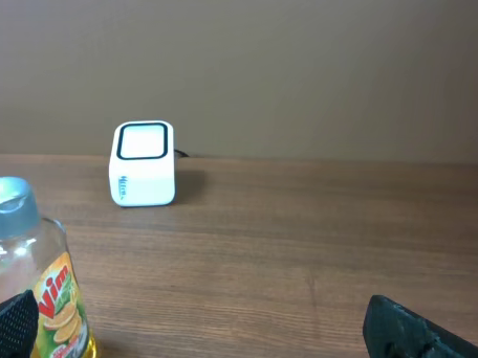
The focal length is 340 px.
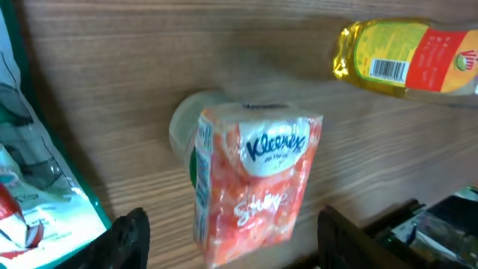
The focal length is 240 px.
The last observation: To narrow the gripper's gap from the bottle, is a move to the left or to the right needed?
right
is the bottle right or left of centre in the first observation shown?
left
